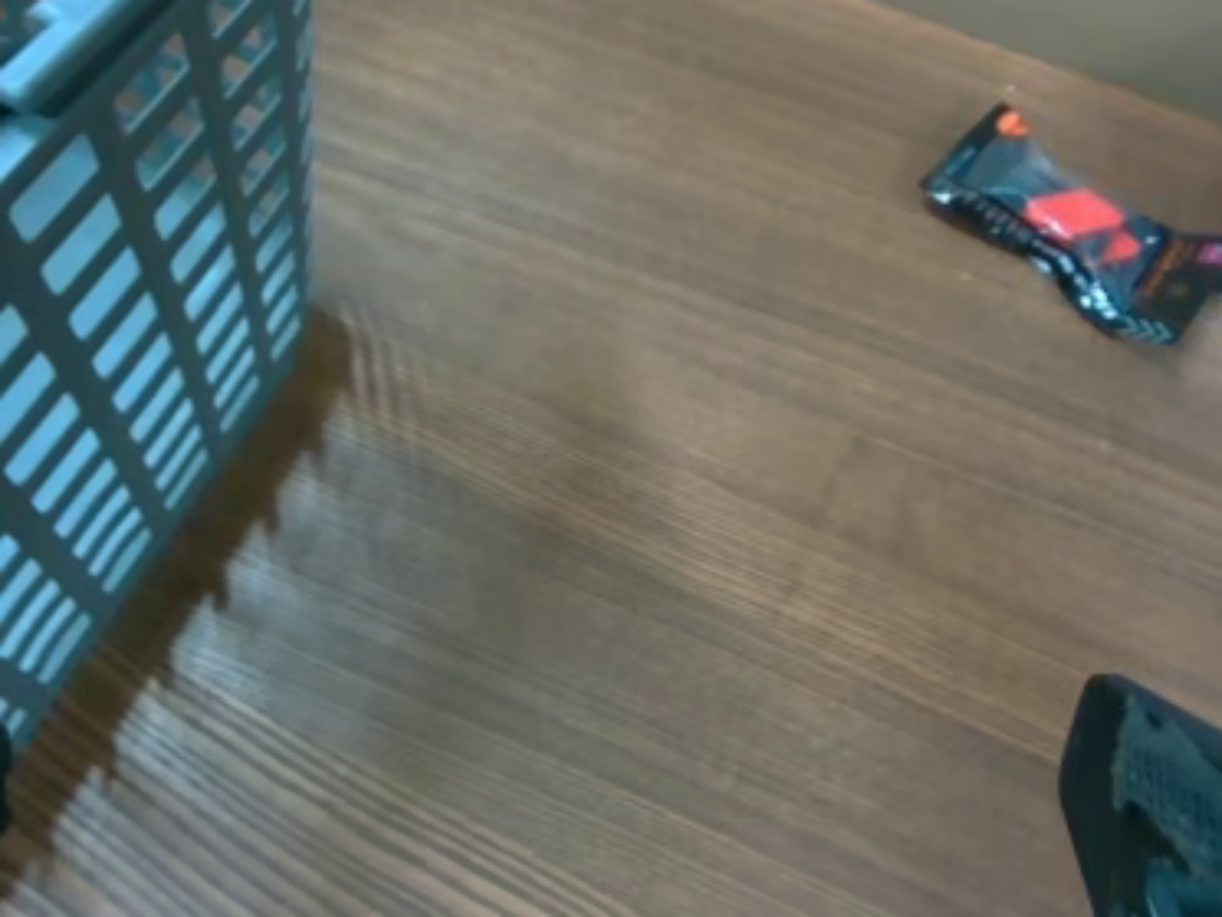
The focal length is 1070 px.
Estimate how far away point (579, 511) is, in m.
0.458
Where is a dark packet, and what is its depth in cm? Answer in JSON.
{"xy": [1134, 271], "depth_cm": 52.3}
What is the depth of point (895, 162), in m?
0.566
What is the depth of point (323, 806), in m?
0.394
